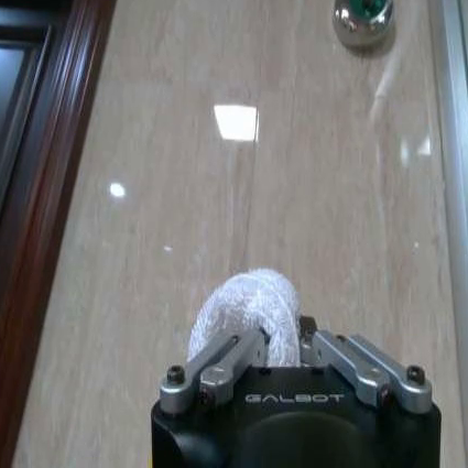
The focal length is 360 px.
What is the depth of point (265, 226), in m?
0.452
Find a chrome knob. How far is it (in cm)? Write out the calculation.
Pixel: (363, 11)
Endpoints: (333, 13), (392, 13)
Size in the image = 392 - 333 = 59 px
Actual size ≈ 8.4 cm
Distance = focal length · actual size / size in the image = 360 · 8.4 / 59 = 51.3 cm
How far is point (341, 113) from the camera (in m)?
0.495
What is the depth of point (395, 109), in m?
0.494
